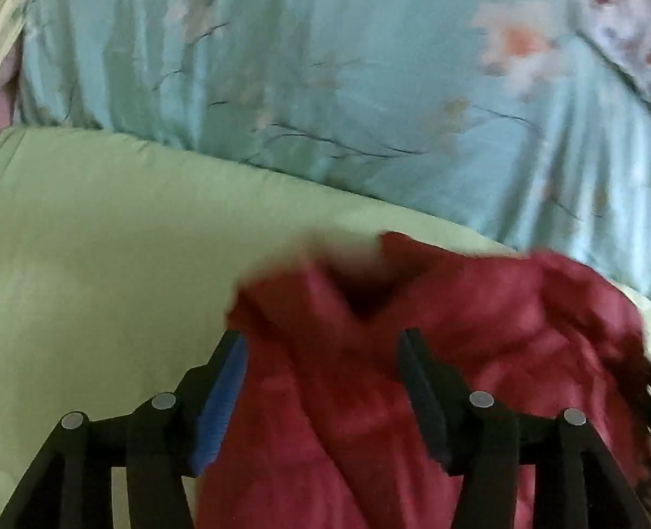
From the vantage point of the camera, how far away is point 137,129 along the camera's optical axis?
0.334 meters

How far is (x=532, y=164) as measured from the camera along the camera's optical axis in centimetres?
25.3

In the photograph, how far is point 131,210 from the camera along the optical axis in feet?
0.924

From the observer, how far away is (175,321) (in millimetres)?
243

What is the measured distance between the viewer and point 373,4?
0.732 ft

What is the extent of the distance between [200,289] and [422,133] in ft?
0.760

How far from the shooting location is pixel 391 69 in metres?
0.252

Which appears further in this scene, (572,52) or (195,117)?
(195,117)

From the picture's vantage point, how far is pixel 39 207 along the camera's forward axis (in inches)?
9.73

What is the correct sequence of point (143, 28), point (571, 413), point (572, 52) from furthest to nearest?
point (143, 28) > point (572, 52) > point (571, 413)

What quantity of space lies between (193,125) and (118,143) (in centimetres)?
9.4

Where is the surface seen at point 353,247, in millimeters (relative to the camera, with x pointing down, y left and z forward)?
(-17, -28, 330)

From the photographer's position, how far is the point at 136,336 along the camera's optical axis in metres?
0.225

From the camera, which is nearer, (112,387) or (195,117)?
(112,387)

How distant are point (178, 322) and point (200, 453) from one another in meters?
0.194

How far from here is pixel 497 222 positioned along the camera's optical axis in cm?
29.9

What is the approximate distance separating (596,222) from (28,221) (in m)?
0.560

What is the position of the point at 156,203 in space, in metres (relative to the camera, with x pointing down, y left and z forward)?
(-0.057, 0.162, 0.294)

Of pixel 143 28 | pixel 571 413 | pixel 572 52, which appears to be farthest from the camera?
pixel 143 28

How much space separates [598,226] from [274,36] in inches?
14.32

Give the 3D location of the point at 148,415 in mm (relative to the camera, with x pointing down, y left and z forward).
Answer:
(38, 43, 70)

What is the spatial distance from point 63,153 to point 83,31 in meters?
0.147
